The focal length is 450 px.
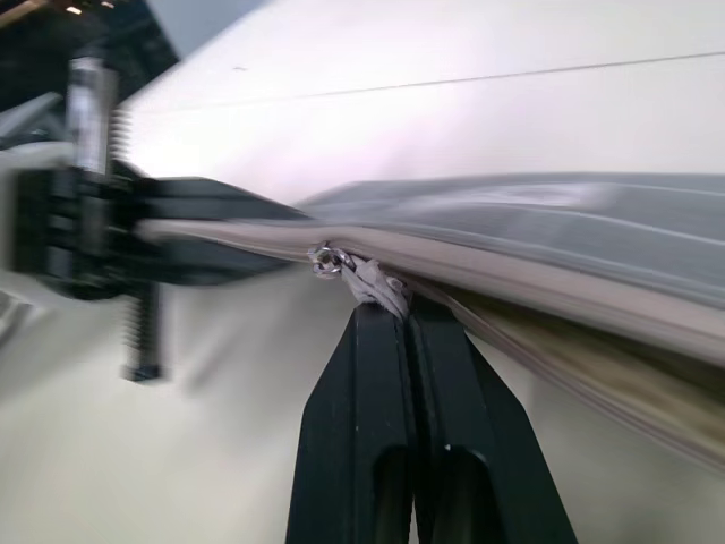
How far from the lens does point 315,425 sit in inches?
2.44

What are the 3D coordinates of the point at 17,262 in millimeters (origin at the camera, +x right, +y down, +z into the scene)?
(-112, -3, 146)

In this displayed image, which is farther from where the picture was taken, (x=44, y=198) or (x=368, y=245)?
(x=44, y=198)

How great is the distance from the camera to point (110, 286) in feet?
0.510

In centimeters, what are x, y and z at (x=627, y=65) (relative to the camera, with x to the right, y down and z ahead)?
(14.0, -10.7, 22.9)

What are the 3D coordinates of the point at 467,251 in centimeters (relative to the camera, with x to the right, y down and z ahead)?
(2.0, -0.4, 8.1)

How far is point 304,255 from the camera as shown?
0.102 meters

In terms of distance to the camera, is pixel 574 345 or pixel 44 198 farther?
pixel 44 198

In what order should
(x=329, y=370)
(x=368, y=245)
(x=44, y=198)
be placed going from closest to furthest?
(x=329, y=370) < (x=368, y=245) < (x=44, y=198)

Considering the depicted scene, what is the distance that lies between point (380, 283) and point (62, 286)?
12.2 cm

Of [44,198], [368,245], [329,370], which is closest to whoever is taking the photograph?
[329,370]

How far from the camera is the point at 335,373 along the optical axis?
0.068 m

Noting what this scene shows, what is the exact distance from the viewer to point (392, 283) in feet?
0.278

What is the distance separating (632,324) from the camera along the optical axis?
67 mm

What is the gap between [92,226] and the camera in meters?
0.144

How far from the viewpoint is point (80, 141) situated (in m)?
0.137

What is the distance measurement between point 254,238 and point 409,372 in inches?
2.28

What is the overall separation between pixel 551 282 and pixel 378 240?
0.033 metres

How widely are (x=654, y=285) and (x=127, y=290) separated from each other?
162 millimetres

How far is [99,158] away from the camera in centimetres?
13.9

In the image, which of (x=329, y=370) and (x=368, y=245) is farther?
(x=368, y=245)

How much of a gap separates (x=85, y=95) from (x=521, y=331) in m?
0.140

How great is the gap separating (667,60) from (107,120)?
251 millimetres
